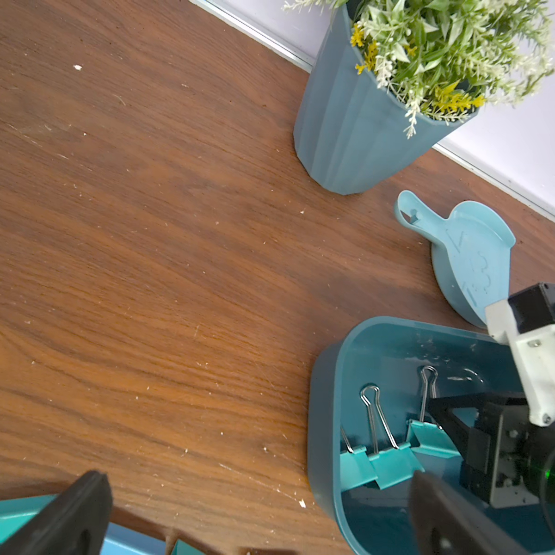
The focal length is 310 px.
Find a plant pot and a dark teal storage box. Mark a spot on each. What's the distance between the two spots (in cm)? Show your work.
Plant pot: pixel (354, 147), depth ≈ 27.0 cm
Dark teal storage box: pixel (388, 345), depth ≈ 29.9 cm
Gap in the image plane ≈ 17.1 cm
Depth gap = 29.9 - 27.0 = 2.9 cm
Straight-line distance = sqrt(gap in the image plane^2 + depth gap^2) = sqrt(17.1^2 + 2.9^2) = 17.3 cm
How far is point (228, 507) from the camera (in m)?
0.245
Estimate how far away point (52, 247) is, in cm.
24.5
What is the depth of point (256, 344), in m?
0.281
